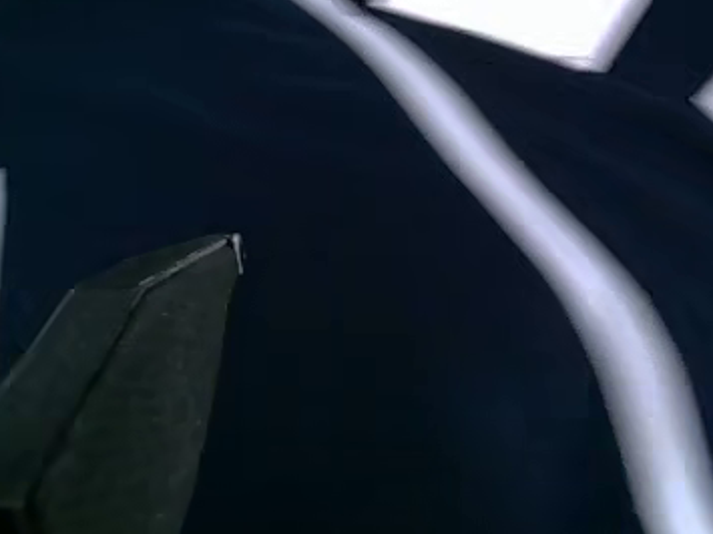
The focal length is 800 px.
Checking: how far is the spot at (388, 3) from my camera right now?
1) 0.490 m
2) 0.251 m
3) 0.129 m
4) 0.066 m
2
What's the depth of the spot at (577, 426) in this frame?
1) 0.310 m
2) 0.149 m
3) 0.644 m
2
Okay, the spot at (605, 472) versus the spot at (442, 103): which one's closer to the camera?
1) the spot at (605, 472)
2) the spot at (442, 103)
1
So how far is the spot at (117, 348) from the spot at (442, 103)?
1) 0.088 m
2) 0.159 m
2
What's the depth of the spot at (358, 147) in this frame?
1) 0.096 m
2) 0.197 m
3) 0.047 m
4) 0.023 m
2
